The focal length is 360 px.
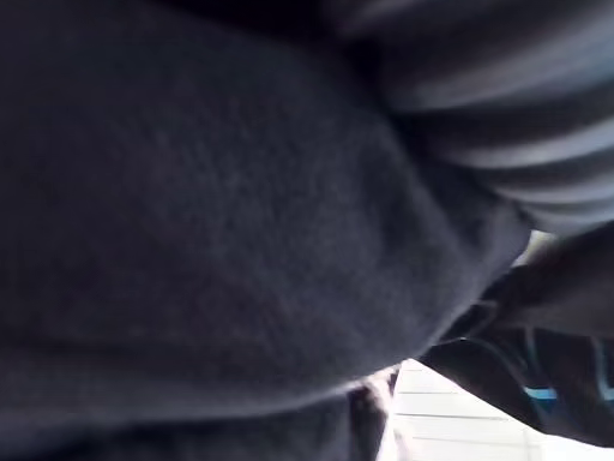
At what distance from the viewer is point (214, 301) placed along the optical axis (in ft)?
0.20

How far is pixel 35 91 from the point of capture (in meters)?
0.06

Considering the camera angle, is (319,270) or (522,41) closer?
(522,41)

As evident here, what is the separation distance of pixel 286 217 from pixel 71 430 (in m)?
0.04

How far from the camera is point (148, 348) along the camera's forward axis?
5.6 centimetres

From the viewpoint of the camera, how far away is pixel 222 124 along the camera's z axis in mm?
56

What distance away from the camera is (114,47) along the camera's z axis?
55 millimetres

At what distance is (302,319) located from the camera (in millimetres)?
65

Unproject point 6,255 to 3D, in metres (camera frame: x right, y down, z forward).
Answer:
(-0.041, 0.004, 0.055)

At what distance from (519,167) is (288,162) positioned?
0.05 meters

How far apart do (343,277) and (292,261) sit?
1.0 cm

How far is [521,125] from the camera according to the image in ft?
0.22

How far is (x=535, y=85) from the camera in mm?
53

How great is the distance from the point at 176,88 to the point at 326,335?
0.155 feet

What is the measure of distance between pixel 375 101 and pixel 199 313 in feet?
0.15

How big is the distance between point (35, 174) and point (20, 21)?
2.0 centimetres

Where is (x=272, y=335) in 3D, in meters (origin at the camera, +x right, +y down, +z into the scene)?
(-0.006, 0.018, 0.063)

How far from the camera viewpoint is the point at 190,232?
0.200ft

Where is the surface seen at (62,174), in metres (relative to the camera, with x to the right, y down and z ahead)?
(-0.037, -0.008, 0.060)
